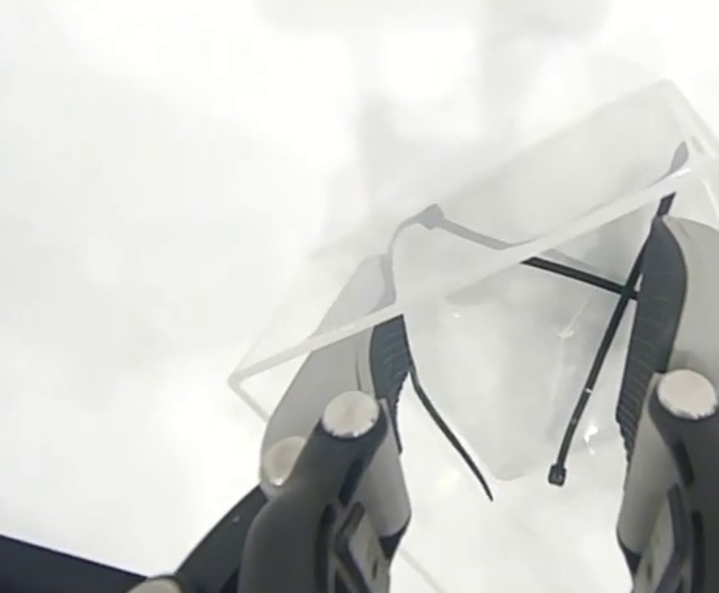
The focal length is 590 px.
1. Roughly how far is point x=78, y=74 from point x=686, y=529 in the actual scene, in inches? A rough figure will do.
6
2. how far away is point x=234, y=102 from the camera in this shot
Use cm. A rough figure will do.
13
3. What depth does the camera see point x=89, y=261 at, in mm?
171
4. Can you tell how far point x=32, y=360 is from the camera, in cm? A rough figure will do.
20
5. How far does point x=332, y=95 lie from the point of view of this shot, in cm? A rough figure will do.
13
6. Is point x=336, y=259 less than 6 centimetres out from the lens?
No.
